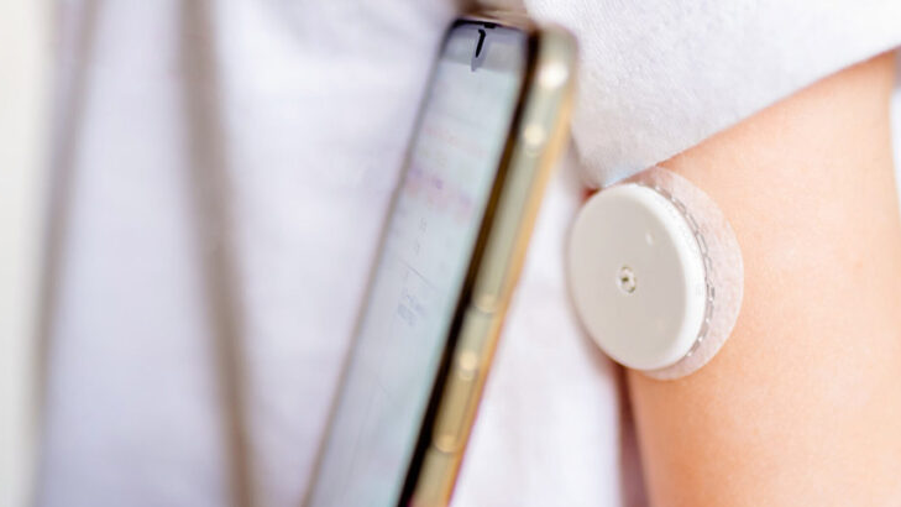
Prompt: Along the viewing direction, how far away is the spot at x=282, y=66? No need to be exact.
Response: 26 centimeters

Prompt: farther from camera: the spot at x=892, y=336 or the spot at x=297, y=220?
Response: the spot at x=297, y=220

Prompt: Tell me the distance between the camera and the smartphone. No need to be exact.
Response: 19 centimeters

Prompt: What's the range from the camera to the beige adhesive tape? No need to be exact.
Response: 21 centimeters

